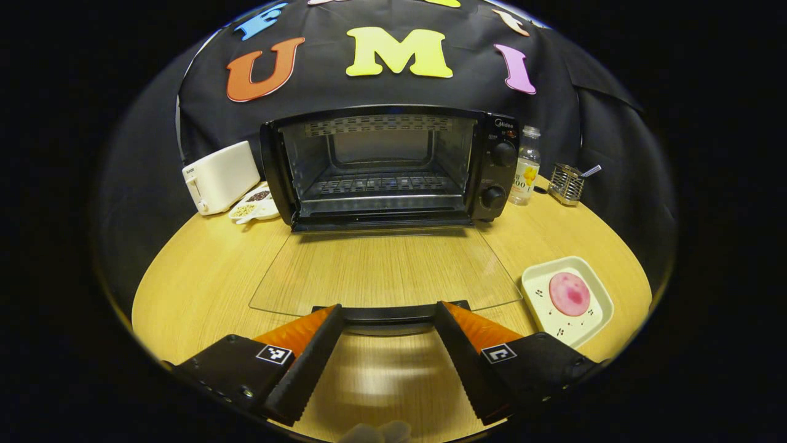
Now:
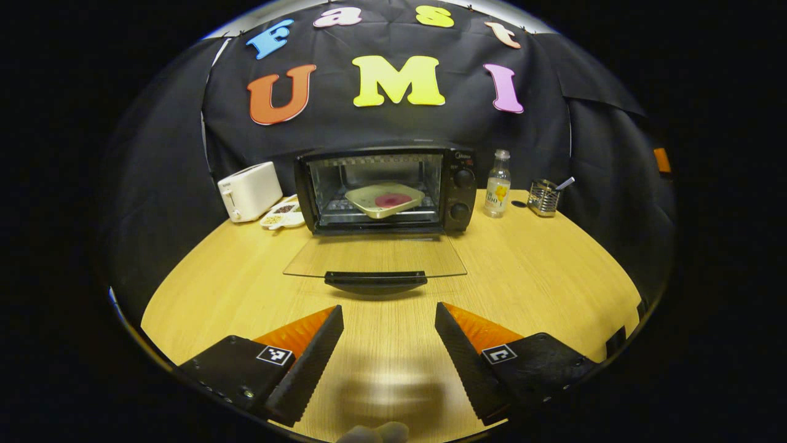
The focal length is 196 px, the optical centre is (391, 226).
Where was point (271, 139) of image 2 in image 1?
[248, 118]
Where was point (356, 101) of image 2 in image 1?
[350, 70]
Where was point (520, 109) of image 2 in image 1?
[533, 91]
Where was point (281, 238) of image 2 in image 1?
[253, 234]
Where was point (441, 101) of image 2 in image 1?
[449, 73]
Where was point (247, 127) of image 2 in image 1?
[223, 107]
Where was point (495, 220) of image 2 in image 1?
[521, 208]
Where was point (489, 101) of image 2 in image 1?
[501, 78]
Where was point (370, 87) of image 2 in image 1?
[366, 56]
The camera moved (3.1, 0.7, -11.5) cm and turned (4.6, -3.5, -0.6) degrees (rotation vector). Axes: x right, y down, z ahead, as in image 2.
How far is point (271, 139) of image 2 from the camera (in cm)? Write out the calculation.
Same point in image 1: (248, 118)
Lens distortion: too large to triangulate
Estimated depth ≈ 60.2 cm
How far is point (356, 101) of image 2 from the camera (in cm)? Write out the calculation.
Same point in image 1: (350, 70)
Lens distortion: too large to triangulate
Estimated depth ≈ 57.4 cm
